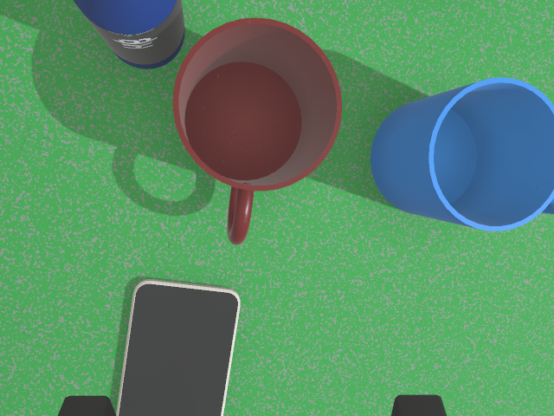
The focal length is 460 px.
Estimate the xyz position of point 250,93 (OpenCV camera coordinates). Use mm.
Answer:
(-19, -83, 334)

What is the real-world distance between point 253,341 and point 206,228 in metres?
0.095

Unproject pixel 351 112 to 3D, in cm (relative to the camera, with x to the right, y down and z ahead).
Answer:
(5.7, -7.3, 35.1)

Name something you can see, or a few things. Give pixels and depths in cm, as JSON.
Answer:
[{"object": "mug", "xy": [256, 109], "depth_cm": 33.6}, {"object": "phone", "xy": [178, 349], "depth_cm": 33.8}]

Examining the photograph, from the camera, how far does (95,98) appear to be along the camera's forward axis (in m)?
0.321

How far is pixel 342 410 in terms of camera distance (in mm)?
372

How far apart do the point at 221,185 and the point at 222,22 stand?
0.384 feet

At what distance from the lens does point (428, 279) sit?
374 millimetres

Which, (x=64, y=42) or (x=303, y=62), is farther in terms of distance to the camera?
(x=64, y=42)

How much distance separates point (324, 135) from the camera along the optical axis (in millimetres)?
271

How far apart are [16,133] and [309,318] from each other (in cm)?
25.0

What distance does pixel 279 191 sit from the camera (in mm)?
348

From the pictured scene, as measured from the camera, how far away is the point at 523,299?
1.279 ft

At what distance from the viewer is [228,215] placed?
1.030 ft

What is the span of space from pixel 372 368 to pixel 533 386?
0.149 meters

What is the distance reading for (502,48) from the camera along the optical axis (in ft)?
1.203

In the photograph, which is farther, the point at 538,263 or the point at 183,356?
the point at 538,263

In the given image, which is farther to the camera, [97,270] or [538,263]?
[538,263]
